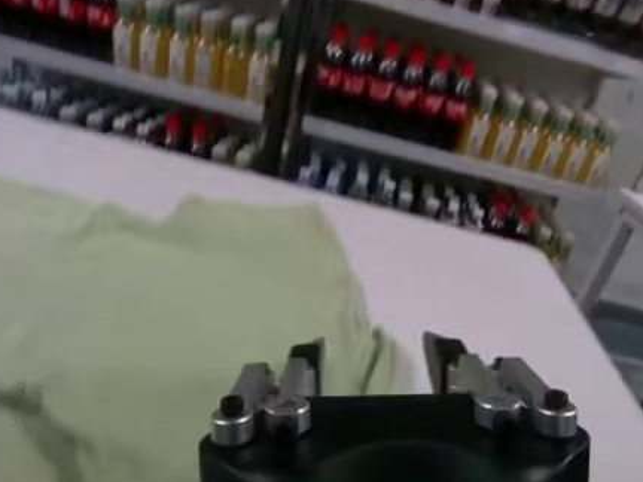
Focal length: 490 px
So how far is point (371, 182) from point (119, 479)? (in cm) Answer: ~128.0 cm.
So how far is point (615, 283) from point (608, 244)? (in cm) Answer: ~110.6 cm.
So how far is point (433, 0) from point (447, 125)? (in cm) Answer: ~32.0 cm.
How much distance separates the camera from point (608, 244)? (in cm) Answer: ~121.0 cm.
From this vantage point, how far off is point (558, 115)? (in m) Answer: ~1.288 m.
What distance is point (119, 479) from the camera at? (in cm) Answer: ~26.5 cm.
